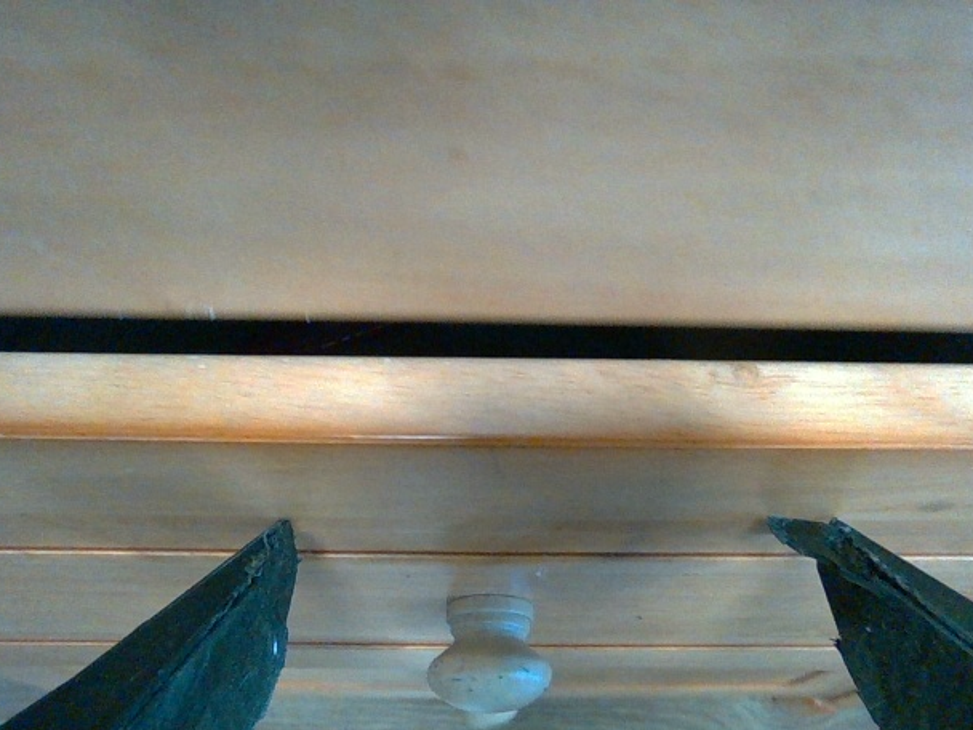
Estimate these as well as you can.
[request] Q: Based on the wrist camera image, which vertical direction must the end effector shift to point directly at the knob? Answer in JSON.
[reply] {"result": "down"}
